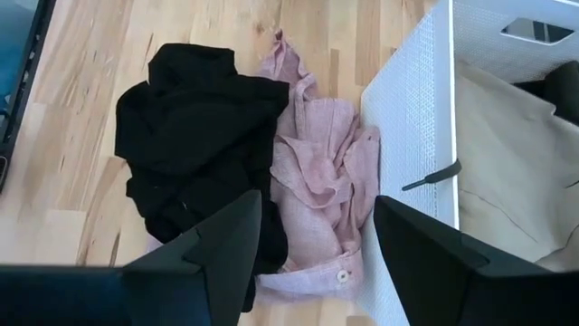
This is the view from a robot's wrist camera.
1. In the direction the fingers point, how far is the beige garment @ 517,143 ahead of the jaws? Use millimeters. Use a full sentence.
The forward distance from the fingertips along the tool axis to the beige garment @ 517,143 is 186 millimetres.
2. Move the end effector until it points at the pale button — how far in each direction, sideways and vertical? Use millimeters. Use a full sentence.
The horizontal and vertical correction to target the pale button is 45 millimetres right and 161 millimetres down.
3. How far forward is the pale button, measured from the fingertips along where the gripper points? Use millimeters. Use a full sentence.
Ignoring sideways offset, the pale button is ahead of the fingertips along the gripper's axis by 150 millimetres.
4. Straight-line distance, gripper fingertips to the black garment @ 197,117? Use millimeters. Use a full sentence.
The black garment @ 197,117 is located 224 millimetres from the end effector's fingertips.
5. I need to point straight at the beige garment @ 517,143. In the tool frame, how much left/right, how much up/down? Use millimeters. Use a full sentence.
Aligning the claw with the beige garment @ 517,143 in the gripper's frame takes 219 millimetres right and 28 millimetres down.
